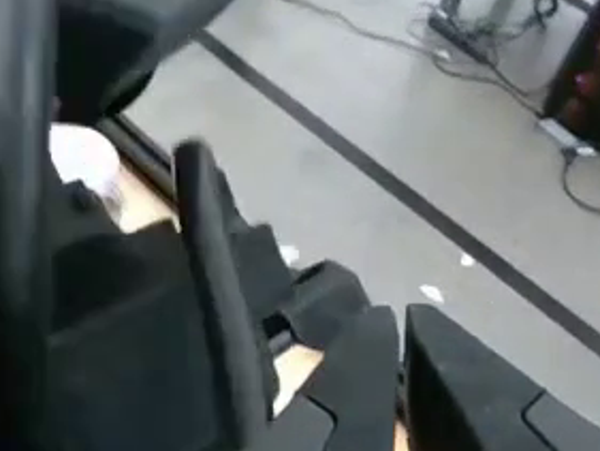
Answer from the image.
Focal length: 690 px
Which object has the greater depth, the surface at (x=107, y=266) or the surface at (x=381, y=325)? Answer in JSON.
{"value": "surface at (x=107, y=266)"}
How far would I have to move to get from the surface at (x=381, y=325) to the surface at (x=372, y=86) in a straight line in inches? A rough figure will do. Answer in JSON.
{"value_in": 86}
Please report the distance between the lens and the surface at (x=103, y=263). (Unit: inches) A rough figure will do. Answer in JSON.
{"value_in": 5}
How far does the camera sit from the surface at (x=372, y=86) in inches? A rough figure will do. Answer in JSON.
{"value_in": 88}
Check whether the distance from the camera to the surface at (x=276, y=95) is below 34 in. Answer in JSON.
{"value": false}
